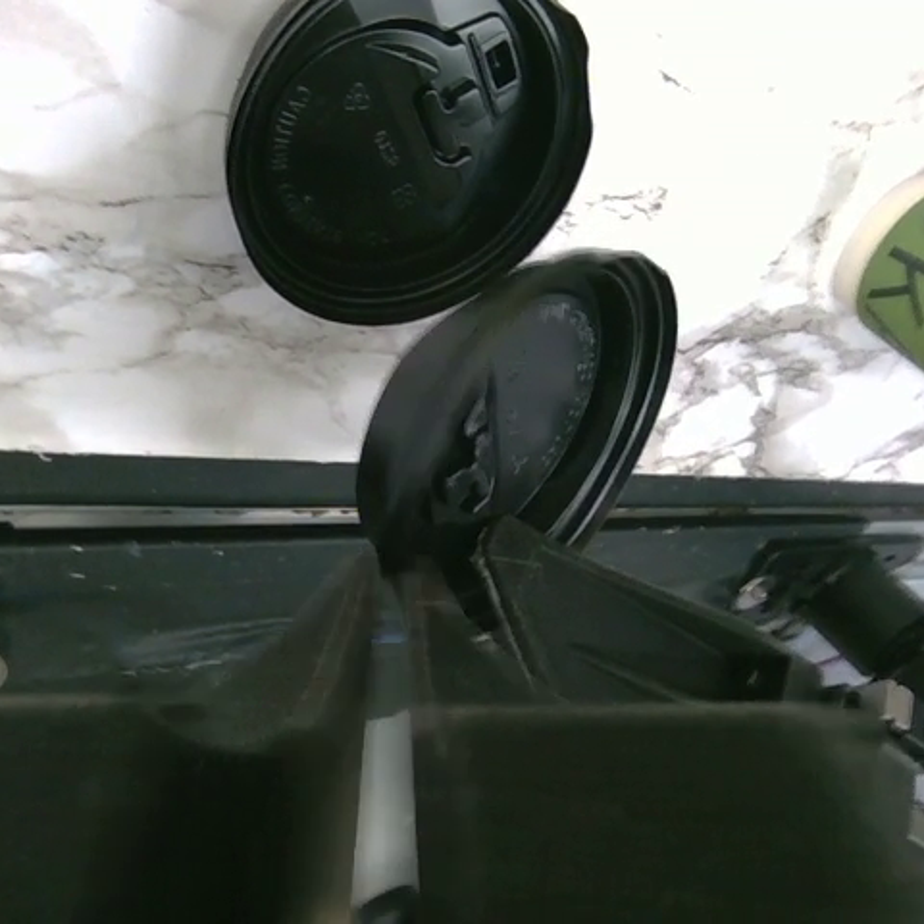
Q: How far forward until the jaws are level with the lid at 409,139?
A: 3.9 inches
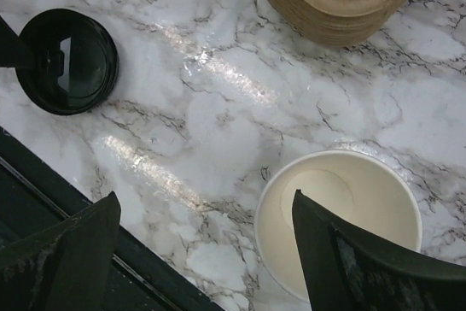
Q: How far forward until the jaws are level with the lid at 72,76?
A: 7.3 inches
